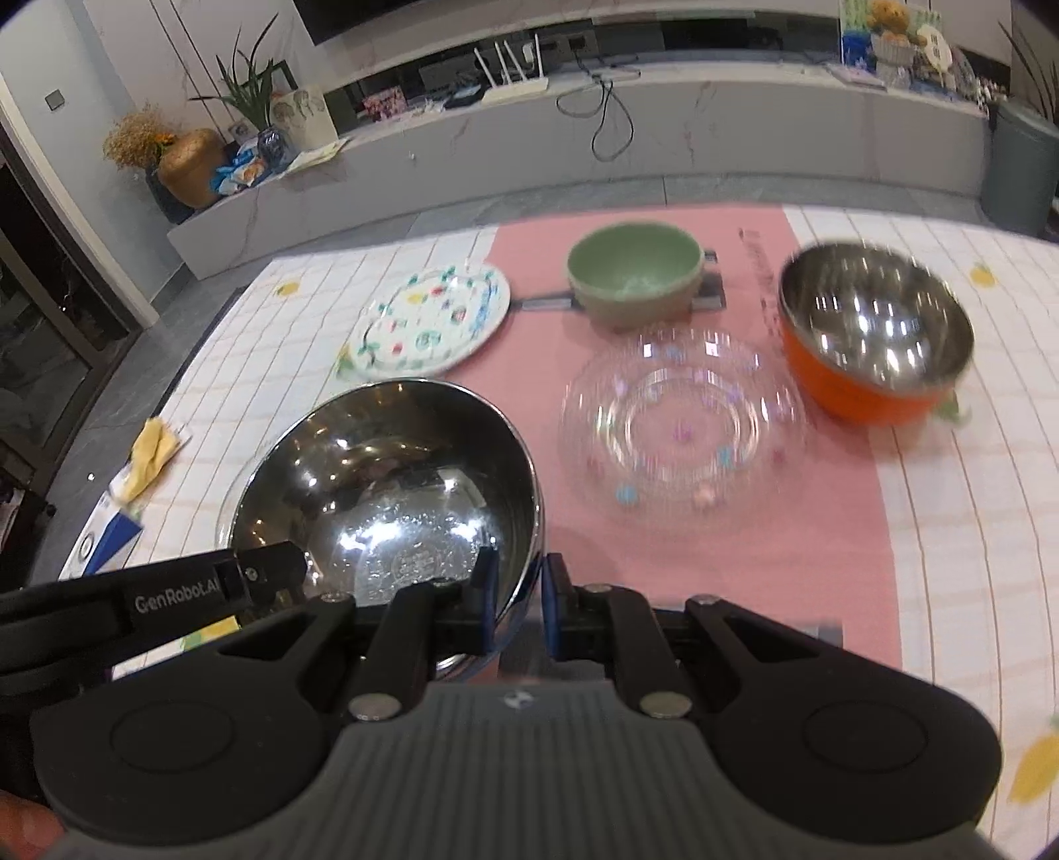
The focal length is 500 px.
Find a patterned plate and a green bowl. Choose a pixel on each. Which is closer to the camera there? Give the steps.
Patterned plate: at (434, 317), depth ≈ 40.4 cm
Green bowl: at (633, 274), depth ≈ 34.5 cm
Comparison: 34.5 < 40.4
Answer: green bowl
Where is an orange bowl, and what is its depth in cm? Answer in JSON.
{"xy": [874, 330], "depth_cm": 24.0}
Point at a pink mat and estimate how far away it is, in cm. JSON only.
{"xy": [729, 569], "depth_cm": 23.0}
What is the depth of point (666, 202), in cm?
114.3
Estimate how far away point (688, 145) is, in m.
1.124
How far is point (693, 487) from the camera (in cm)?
26.1
